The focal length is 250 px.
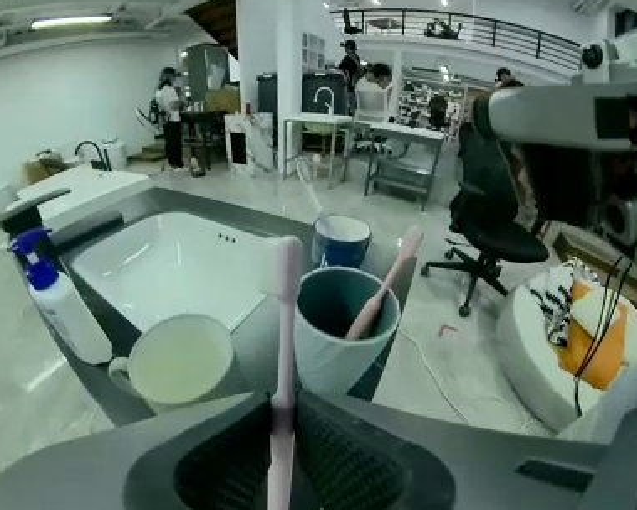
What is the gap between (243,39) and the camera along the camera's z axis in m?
2.993

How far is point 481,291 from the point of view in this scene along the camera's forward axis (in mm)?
1649

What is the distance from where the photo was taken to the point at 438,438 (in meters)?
0.062

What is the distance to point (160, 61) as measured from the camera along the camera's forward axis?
3.720 metres

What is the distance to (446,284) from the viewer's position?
168.8 centimetres

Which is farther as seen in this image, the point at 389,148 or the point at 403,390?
the point at 389,148

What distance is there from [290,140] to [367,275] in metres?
3.396

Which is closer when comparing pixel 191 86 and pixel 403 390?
pixel 403 390

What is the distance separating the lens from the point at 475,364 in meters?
1.159

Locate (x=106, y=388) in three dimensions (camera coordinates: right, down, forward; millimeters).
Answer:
(-236, 151, 204)

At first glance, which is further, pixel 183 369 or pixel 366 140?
pixel 366 140

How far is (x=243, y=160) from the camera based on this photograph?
3300 millimetres

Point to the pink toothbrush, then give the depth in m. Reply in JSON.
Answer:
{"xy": [388, 284], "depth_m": 0.206}

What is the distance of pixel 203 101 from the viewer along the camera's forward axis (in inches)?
134.43

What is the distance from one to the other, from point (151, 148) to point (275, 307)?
540.2 centimetres

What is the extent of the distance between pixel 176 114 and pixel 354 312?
4197mm

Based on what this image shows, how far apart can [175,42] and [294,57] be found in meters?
3.163

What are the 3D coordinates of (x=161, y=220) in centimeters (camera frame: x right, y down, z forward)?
(-41.0, -9.7, 59.1)
